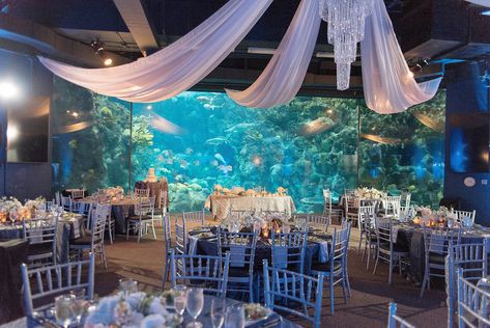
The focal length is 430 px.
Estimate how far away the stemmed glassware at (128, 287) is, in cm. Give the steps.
Opposite edges: (119, 286), (138, 286)
Actual size ~ 9.7 cm
Size in the image = 138 - 119 = 19 px
Distance from the camera = focal length * actual size / size in the image = 430 * 9.7 / 19 = 219.5 cm
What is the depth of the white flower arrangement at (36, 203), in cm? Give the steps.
Opposite edges: (24, 202), (46, 202)
Actual size ~ 30.6 cm
Size in the image = 46 - 24 = 22 px
Distance from the camera = focal length * actual size / size in the image = 430 * 30.6 / 22 = 598.1 cm
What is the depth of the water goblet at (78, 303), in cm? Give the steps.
Opposite edges: (77, 290), (79, 324)
Actual size ~ 14.4 cm
Size in the image = sqrt((79 - 77)**2 + (324 - 290)**2) = 34 px
Distance from the camera = focal length * actual size / size in the image = 430 * 14.4 / 34 = 182.1 cm
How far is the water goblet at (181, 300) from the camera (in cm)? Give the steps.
Opposite edges: (180, 285), (179, 315)
Actual size ~ 13.8 cm
Size in the image = sqrt((180 - 179)**2 + (315 - 285)**2) = 30 px
Distance from the camera = focal length * actual size / size in the image = 430 * 13.8 / 30 = 197.8 cm
